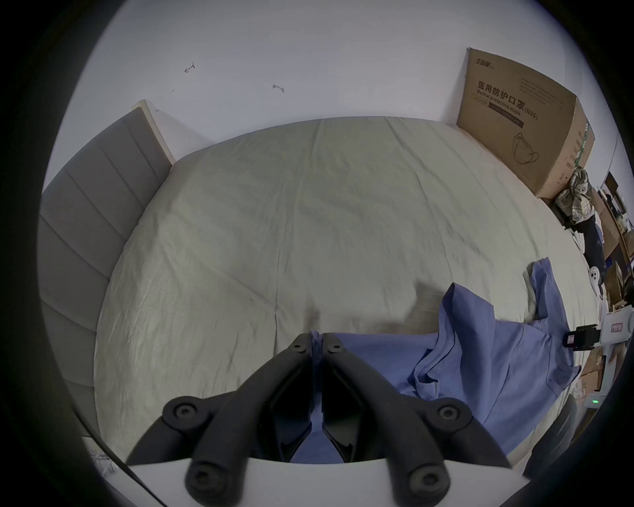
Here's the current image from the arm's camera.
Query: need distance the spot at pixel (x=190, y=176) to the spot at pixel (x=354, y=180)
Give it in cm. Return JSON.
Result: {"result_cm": 56.0}
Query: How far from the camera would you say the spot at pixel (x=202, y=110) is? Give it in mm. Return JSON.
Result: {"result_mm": 542}
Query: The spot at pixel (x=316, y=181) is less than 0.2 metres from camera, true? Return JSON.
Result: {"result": false}
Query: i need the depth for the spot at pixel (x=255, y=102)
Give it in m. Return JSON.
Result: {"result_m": 0.582}
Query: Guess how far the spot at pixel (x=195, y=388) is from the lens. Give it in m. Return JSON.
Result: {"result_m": 0.185}
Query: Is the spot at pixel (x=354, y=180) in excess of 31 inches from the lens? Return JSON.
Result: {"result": false}
